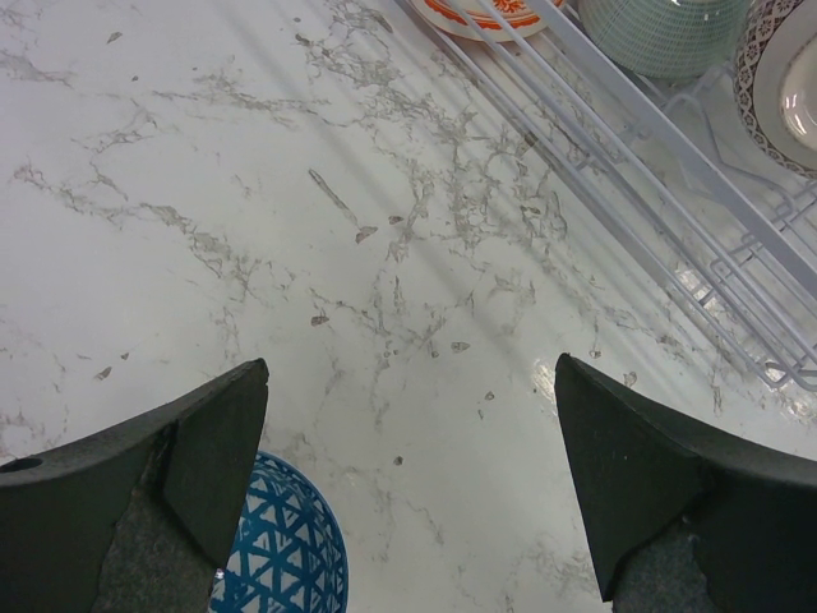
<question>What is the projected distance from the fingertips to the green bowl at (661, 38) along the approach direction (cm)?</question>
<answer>I'd say 23.8cm.</answer>
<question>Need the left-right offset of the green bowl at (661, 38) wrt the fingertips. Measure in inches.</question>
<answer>6.0in right or so.</answer>
